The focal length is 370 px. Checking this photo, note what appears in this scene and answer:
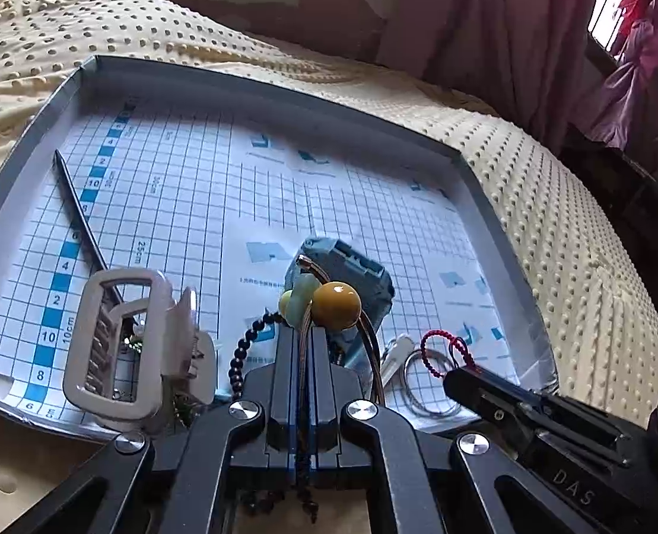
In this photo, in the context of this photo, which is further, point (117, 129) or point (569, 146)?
point (569, 146)

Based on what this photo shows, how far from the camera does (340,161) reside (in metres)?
0.29

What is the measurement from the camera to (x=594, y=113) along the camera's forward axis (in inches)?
36.76

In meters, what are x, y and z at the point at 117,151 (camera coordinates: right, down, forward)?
(-0.135, -0.073, 0.197)

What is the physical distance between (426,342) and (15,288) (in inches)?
9.38

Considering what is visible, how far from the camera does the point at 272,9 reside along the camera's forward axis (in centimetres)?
77.6

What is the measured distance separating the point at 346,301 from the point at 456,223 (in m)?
0.23

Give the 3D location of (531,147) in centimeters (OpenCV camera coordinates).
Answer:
(32.5, -18.2, 49.0)

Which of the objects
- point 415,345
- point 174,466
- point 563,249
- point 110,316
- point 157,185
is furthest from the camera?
point 563,249

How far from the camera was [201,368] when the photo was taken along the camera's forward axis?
0.446 feet

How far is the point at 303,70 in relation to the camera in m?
0.60

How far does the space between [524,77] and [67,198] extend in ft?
3.62

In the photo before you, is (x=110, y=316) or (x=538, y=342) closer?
(x=110, y=316)

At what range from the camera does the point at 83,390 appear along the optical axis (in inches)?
3.81

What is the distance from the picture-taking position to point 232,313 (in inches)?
6.95

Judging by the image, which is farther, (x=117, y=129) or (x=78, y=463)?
(x=117, y=129)

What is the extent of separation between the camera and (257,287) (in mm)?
191

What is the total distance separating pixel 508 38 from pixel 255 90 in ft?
3.04

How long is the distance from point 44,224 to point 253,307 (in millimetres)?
125

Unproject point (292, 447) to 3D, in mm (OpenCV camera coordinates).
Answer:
(-7, 40, 74)

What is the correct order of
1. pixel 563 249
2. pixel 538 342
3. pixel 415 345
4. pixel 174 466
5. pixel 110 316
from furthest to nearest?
pixel 563 249 > pixel 538 342 > pixel 415 345 > pixel 110 316 > pixel 174 466

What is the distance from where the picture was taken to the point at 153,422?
109mm

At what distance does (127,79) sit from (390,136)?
230mm
